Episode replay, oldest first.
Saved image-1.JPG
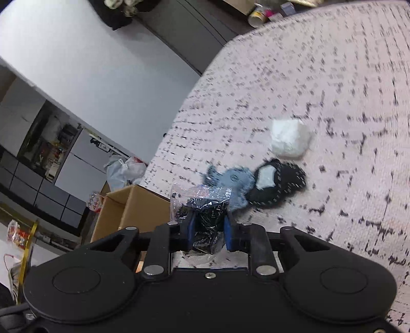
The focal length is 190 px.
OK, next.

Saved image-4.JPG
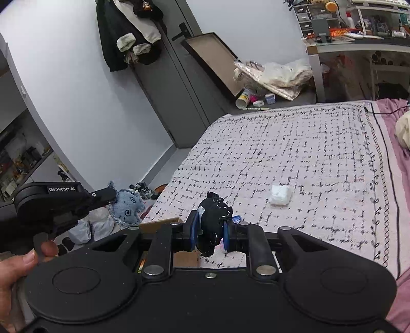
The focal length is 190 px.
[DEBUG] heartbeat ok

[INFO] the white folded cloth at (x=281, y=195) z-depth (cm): 37
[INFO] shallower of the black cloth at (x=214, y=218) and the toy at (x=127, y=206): black cloth
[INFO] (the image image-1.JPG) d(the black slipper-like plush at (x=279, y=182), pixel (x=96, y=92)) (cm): 137
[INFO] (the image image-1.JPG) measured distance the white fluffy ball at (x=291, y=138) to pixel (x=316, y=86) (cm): 11
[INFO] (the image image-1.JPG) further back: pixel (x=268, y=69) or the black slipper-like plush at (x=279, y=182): pixel (x=268, y=69)
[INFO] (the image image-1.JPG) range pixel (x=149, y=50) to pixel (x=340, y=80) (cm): 151
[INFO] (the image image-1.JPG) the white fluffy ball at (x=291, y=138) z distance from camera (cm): 19
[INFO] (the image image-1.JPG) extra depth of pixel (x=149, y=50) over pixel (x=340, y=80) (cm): 108
